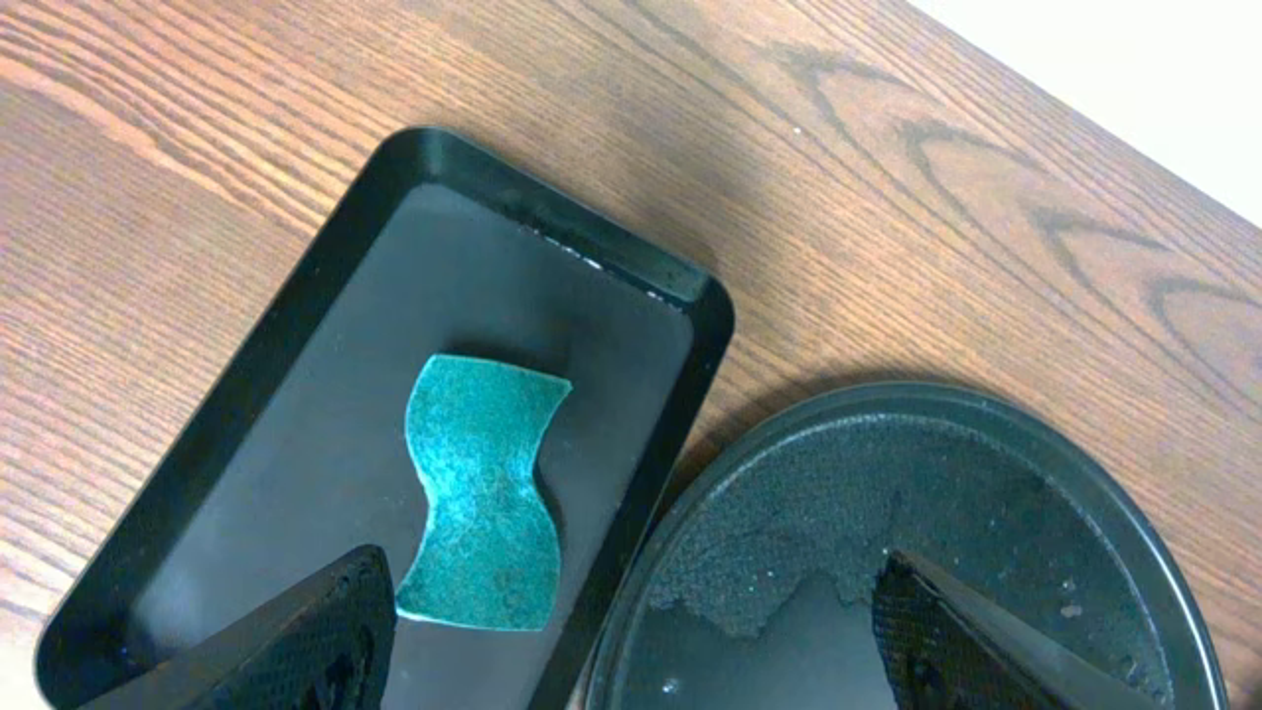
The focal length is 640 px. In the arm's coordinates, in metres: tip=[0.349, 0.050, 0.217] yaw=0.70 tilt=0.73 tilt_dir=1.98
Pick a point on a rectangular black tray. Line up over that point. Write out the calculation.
Rectangular black tray: pixel (298, 397)
Spot straight below the gripper: (522, 536)
Error right in the picture ~ -0.104 m
Error up in the picture ~ 0.061 m
Picture right, in the arm's axes = (cos(yaw), sin(yaw)) = (cos(0.70), sin(0.70)) = (0.765, 0.644)
Picture up, in the arm's axes = (-sin(yaw), cos(yaw)) = (-0.644, 0.765)
Move = error right * picture right + error up * picture up = -0.104 * (0.765, 0.644) + 0.061 * (-0.644, 0.765) = (-0.119, -0.020) m
Target = tip + move = (0.349, 0.050) + (-0.119, -0.020) = (0.230, 0.030) m
Distance to move = sqrt((-0.119)**2 + (-0.020)**2) = 0.121 m
Lined up to begin with (within 0.02 m)? 0.121 >= 0.02, so no
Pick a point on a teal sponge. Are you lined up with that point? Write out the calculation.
Teal sponge: pixel (484, 496)
Spot straight below the gripper: (522, 536)
Error right in the picture ~ -0.017 m
Error up in the picture ~ 0.017 m
Picture right, in the arm's axes = (cos(yaw), sin(yaw)) = (cos(0.70), sin(0.70)) = (0.765, 0.644)
Picture up, in the arm's axes = (-sin(yaw), cos(yaw)) = (-0.644, 0.765)
Move = error right * picture right + error up * picture up = -0.017 * (0.765, 0.644) + 0.017 * (-0.644, 0.765) = (-0.024, 0.002) m
Target = tip + move = (0.349, 0.050) + (-0.024, 0.002) = (0.325, 0.052) m
Distance to move = sqrt((-0.024)**2 + 0.002**2) = 0.024 m
Lined up (within 0.02 m)? 0.024 >= 0.02, so no
